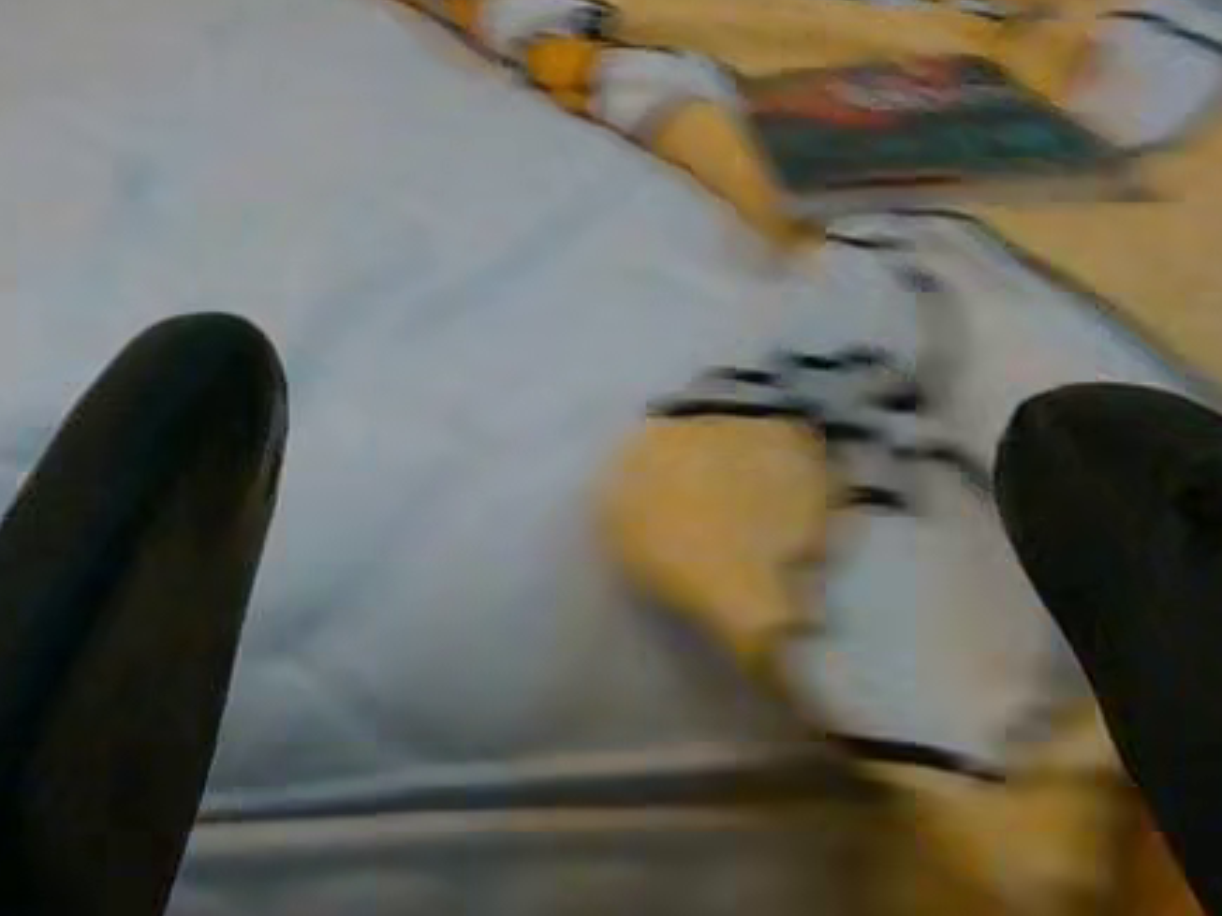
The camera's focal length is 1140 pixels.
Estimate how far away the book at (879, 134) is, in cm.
48.6
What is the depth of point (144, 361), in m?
0.090
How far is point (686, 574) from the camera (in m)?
0.317
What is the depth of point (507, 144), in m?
0.572
